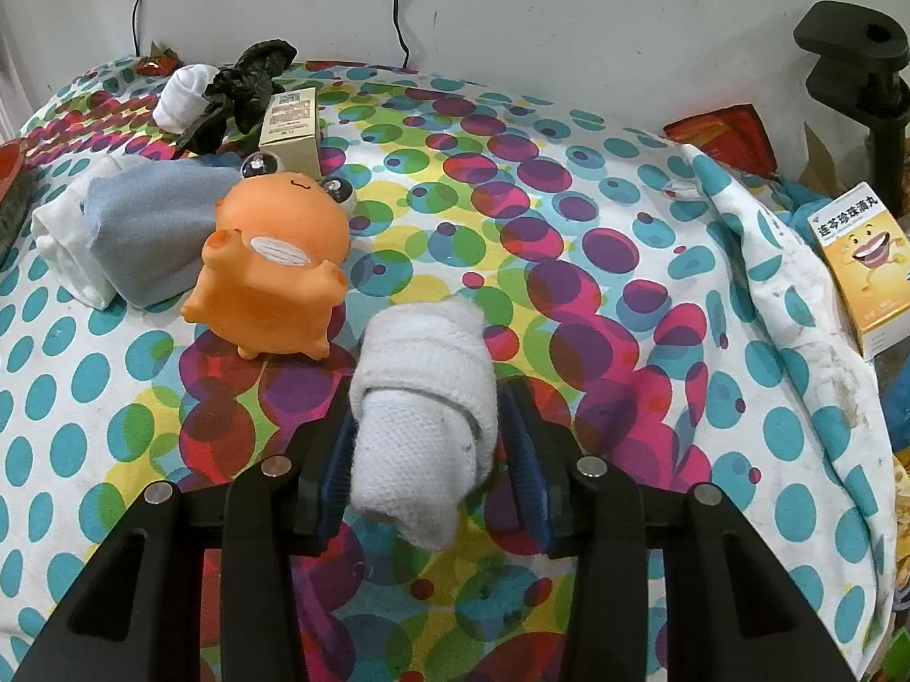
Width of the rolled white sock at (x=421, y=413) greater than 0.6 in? Yep.
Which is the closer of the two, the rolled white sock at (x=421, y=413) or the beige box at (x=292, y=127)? The rolled white sock.
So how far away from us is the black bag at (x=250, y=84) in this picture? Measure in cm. 18.2 cm.
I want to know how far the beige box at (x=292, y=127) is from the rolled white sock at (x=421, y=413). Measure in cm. 16.0 cm.
